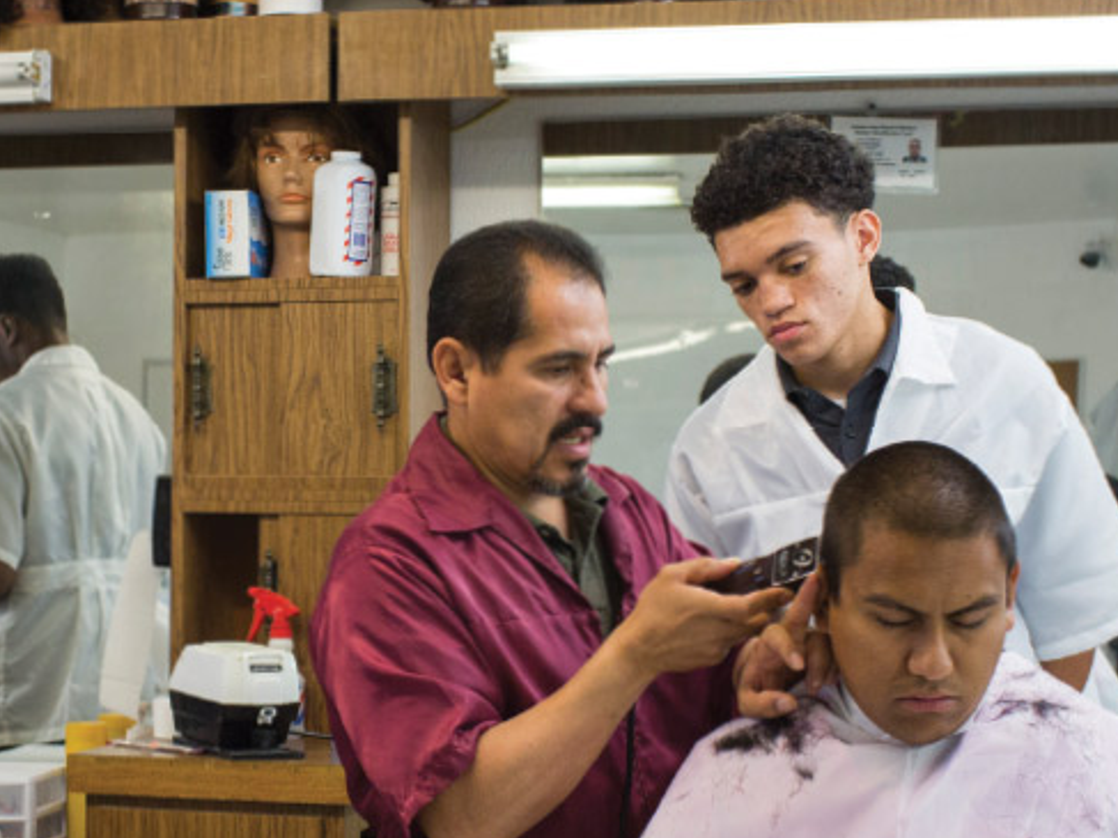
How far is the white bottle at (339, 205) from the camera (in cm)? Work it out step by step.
Opposite edges: (346, 149), (340, 276)
True size ≈ 20.8 cm
Apparent size = √((346 − 340)² + (276 − 149)²) = 127 px
Focal length ≈ 1860 px
Depth = focal length × true size ÷ apparent size = 1860 × 20.8 ÷ 127 = 304.6 cm
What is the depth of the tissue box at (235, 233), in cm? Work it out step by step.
Opposite edges: (235, 189), (235, 278)
True size ≈ 14.8 cm
Apparent size = 278 − 189 = 89 px
Depth = focal length × true size ÷ apparent size = 1860 × 14.8 ÷ 89 = 309.3 cm
